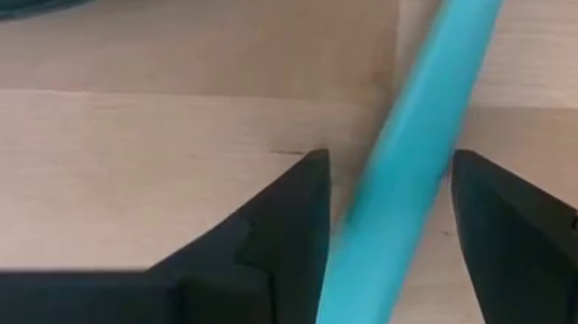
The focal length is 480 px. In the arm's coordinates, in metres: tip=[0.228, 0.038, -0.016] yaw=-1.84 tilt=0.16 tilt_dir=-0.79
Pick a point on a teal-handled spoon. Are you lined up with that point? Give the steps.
Teal-handled spoon: pixel (435, 81)
Going straight down, the gripper lands at: (398, 173)
Error right in the image: about 0.005 m
Error up in the image: about 0.023 m
Image right, in the arm's axes = (cos(yaw), sin(yaw)) = (cos(-1.84), sin(-1.84)) = (-0.266, -0.964)
Image up, in the arm's axes = (-sin(yaw), cos(yaw)) = (0.964, -0.266)
Move = error right * image right + error up * image up = 0.005 * (-0.266, -0.964) + 0.023 * (0.964, -0.266) = (0.021, -0.011) m
New position = tip + move = (0.228, 0.038) + (0.021, -0.011) = (0.249, 0.027) m
Distance to move = sqrt(0.021^2 + (-0.011)^2) = 0.024 m
Lined up (within 0.02 m)? 0.024 >= 0.02, so no
